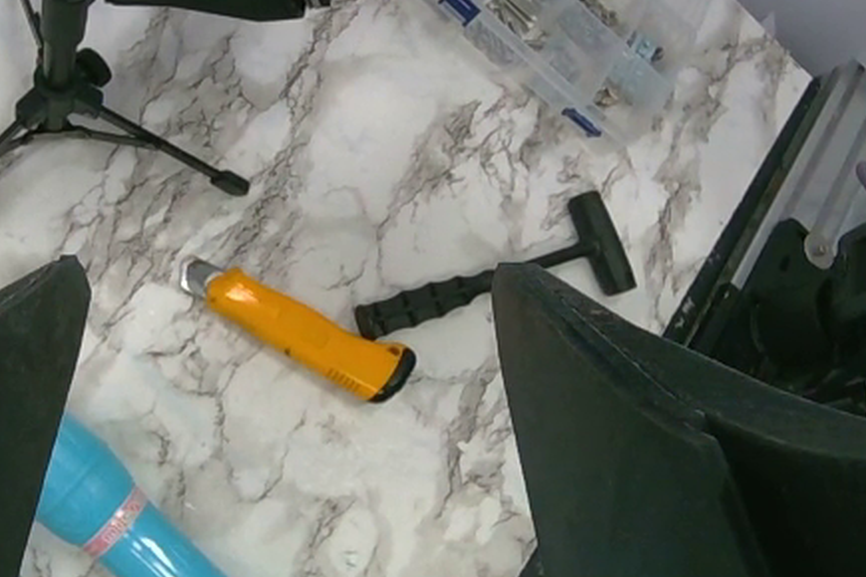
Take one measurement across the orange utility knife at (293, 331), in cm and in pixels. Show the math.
Real span ~ 13.9 cm
Opposite edges: (182, 280), (405, 382)
Span in pixels = sqrt((405 - 182)**2 + (382 - 280)**2) = 245 px
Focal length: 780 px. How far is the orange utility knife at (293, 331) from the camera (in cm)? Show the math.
Depth = focal length * real span / span in pixels = 780 * 13.9 / 245 = 44.3 cm
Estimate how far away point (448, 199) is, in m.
0.521
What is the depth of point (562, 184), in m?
0.559
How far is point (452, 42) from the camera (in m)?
0.566
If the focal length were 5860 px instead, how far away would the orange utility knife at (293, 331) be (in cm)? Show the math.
Depth = focal length * real span / span in pixels = 5860 * 13.9 / 245 = 332.5 cm
